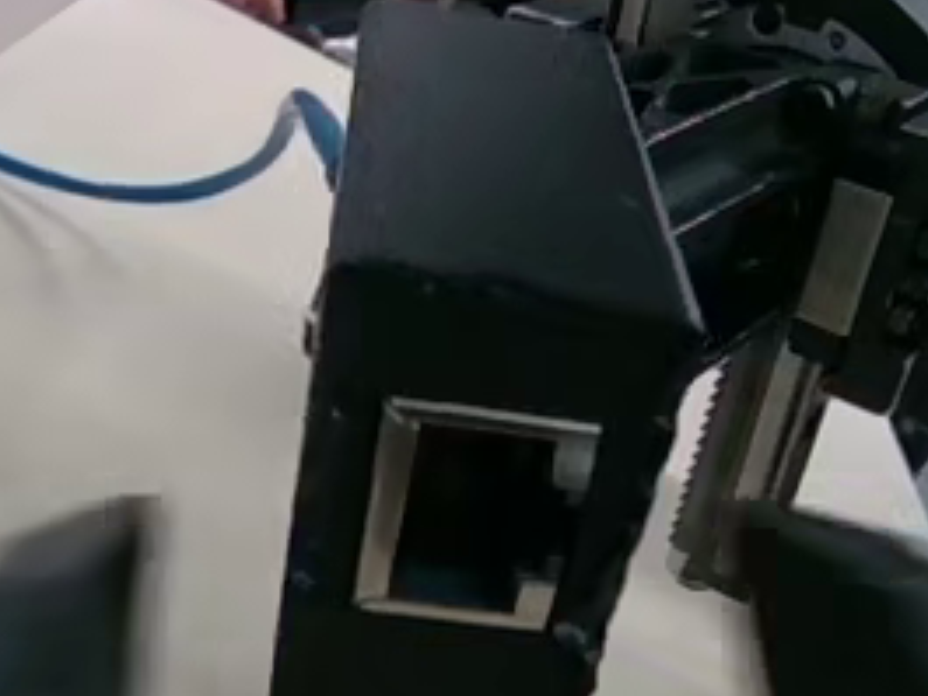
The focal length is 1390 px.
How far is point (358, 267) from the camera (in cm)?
8.1
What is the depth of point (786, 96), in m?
0.160
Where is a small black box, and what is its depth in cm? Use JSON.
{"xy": [513, 334], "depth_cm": 8.3}
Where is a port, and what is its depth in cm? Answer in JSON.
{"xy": [481, 491], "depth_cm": 8.8}
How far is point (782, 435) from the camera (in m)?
0.177
